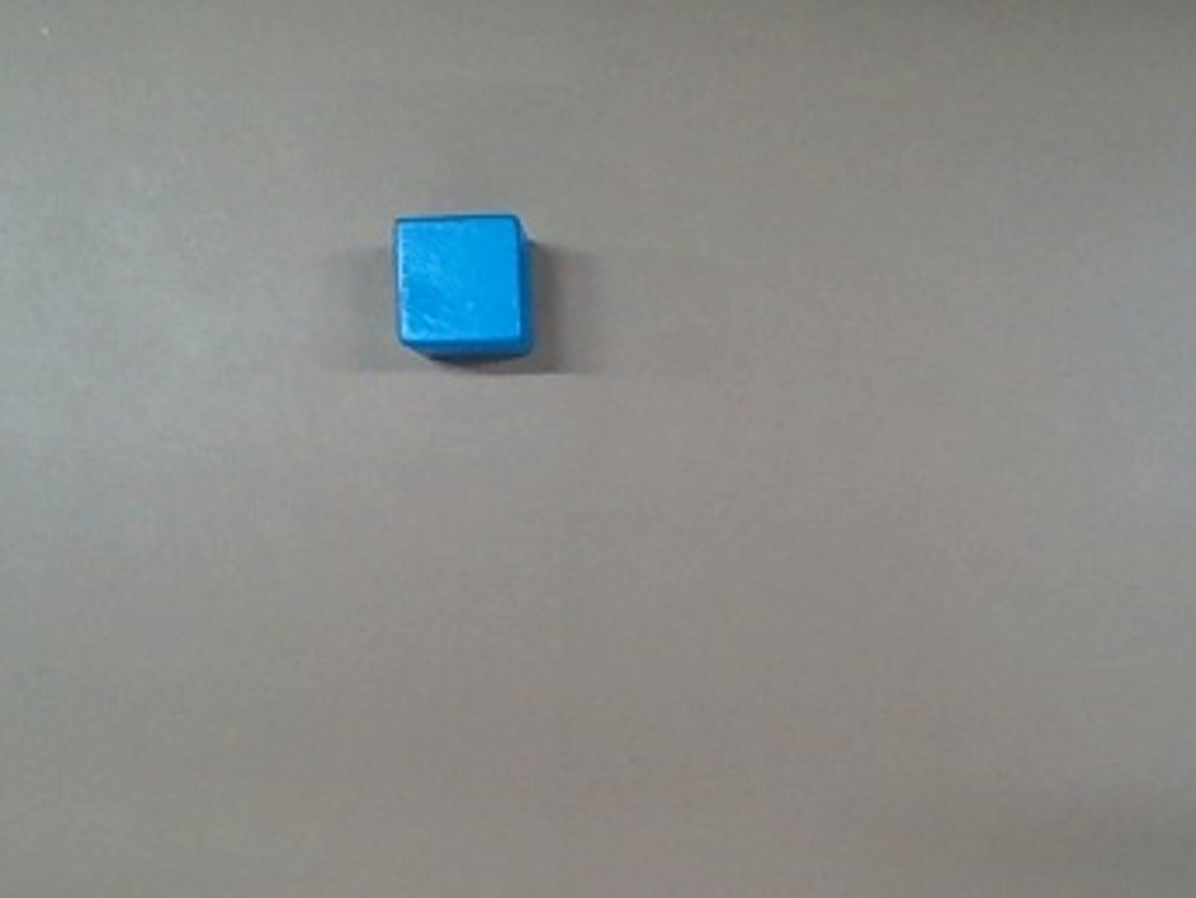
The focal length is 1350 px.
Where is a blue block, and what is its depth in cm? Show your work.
Pixel: (466, 265)
Edges: (464, 216), (464, 358)
Size in the image = 358 − 216 = 142 px
Actual size ≈ 5.4 cm
Distance from the camera = focal length × actual size ÷ size in the image = 1350 × 5.4 ÷ 142 = 51.3 cm
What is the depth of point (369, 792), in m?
0.588
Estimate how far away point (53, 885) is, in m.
0.595
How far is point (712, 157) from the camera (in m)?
0.561
